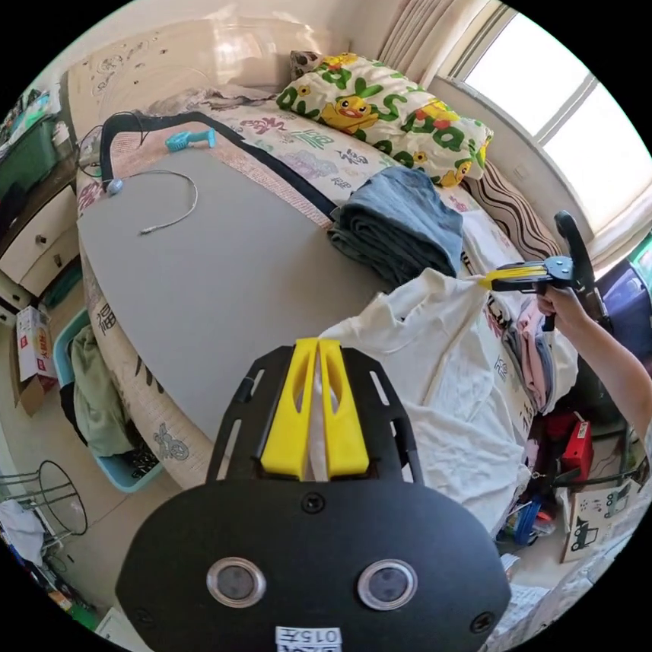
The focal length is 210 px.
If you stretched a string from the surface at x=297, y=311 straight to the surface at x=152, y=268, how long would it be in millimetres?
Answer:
approx. 320 mm
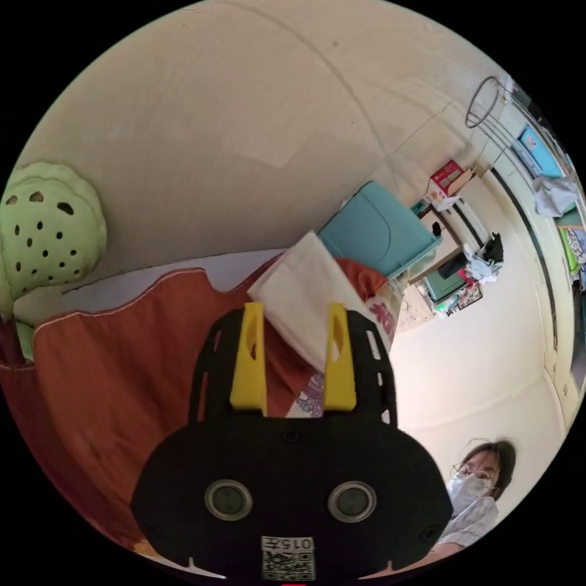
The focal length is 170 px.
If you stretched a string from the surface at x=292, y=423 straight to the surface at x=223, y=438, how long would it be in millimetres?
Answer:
approx. 23 mm
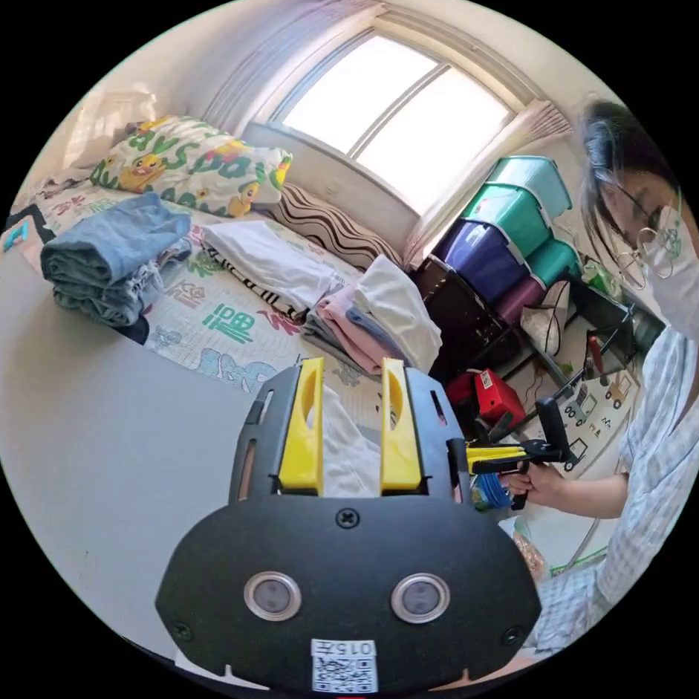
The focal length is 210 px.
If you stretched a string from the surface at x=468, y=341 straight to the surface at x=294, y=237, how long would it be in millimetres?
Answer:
approx. 1228 mm
